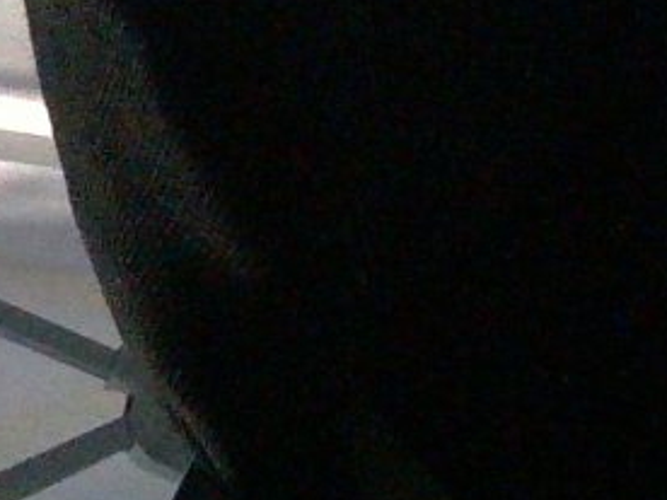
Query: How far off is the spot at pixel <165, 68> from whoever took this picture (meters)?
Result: 0.075
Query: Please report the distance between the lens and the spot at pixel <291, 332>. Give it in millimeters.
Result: 77
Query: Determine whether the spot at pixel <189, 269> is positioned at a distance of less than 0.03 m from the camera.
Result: no
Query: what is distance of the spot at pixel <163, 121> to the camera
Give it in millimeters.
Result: 75
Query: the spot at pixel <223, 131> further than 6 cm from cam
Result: yes
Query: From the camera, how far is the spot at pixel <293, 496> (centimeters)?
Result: 7.6
